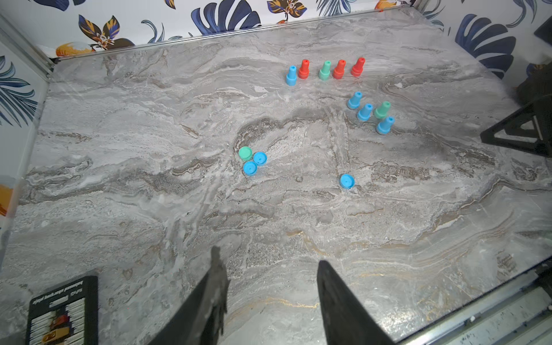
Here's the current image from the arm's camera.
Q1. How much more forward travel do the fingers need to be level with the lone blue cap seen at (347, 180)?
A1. 0.248 m or so.

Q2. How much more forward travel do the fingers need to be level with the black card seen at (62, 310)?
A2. 0.078 m or so.

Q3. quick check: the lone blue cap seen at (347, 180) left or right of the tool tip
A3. Right, I think.

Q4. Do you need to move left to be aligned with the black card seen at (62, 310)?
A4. yes

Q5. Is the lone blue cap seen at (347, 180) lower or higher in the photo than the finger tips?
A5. In the photo, the lone blue cap seen at (347, 180) appears higher than the finger tips.

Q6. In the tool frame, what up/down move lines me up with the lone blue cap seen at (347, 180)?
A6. The gripper should go 0.105 m down.

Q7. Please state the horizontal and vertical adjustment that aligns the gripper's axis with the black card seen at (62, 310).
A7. The gripper should go 0.266 m left and 0.181 m down.

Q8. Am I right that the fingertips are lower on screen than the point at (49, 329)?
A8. No.

